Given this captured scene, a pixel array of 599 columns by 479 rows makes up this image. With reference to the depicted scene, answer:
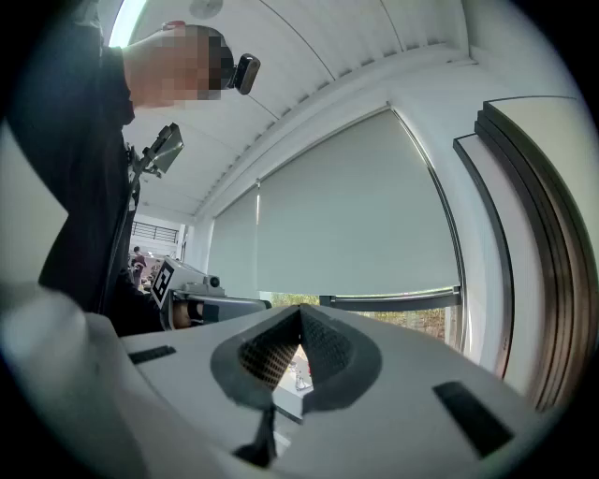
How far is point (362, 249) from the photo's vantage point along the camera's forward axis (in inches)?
36.69

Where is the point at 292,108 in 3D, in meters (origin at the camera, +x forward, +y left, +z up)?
(1.211, 0.079, 1.397)

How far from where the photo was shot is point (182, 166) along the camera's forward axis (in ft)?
5.844

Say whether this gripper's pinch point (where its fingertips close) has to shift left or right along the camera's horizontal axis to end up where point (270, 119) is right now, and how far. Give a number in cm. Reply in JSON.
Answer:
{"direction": "left", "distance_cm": 33.5}

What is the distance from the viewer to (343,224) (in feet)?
3.435

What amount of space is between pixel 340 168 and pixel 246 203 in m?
1.477

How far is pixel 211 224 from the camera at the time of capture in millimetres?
2889

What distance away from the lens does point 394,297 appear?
0.747 meters

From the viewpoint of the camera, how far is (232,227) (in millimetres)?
2214

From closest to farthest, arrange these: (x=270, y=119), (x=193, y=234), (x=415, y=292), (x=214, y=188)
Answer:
(x=415, y=292) < (x=270, y=119) < (x=214, y=188) < (x=193, y=234)

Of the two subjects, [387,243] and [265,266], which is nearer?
[387,243]

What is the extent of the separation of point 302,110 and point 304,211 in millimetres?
1016

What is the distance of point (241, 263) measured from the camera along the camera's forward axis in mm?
1867

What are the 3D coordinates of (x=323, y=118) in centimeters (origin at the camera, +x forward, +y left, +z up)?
(109.3, -22.1, 112.3)

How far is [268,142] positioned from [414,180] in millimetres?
1503

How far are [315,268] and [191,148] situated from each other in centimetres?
227.9

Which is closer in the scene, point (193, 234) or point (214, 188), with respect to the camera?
point (214, 188)

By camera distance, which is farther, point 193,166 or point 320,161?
point 193,166

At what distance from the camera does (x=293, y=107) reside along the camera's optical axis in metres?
1.207

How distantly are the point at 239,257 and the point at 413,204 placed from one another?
204.4 centimetres

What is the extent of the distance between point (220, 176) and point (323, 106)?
1994 mm

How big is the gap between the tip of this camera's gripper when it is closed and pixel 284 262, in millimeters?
1269

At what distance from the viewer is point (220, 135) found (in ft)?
4.709

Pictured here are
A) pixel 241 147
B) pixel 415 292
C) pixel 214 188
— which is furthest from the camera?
pixel 214 188

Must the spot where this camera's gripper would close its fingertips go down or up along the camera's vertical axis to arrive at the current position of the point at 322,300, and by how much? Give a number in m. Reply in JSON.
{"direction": "down", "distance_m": 0.443}

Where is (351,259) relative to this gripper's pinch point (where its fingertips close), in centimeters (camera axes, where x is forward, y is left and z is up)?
(86.2, -37.4, -10.5)

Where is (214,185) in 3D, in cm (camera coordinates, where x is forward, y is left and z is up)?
(241.7, 164.7, 100.4)
